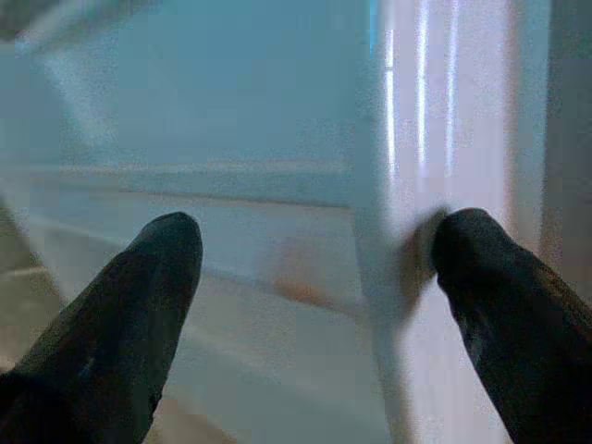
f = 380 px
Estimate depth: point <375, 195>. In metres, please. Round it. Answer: 0.09 metres
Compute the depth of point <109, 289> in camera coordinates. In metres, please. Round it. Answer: 0.06 metres
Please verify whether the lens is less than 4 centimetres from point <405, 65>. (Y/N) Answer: N
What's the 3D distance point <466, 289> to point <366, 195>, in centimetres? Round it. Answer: 3 centimetres
